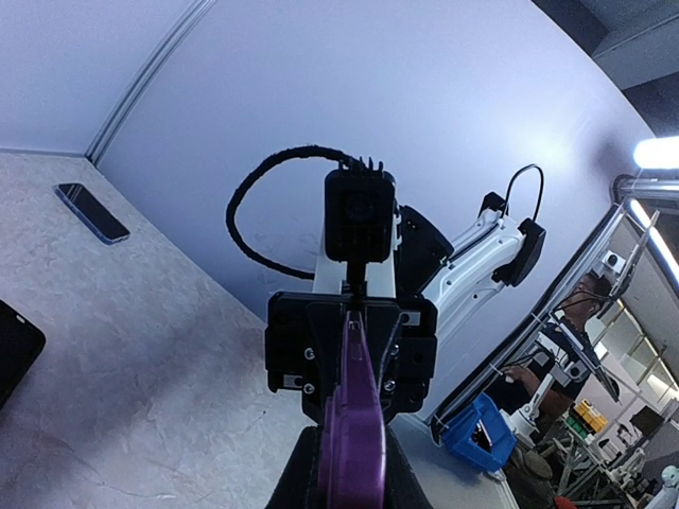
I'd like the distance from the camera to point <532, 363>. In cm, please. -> 77.2
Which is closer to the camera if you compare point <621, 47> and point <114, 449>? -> point <114, 449>
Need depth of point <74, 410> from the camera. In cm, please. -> 25.9
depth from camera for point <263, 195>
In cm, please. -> 75.2
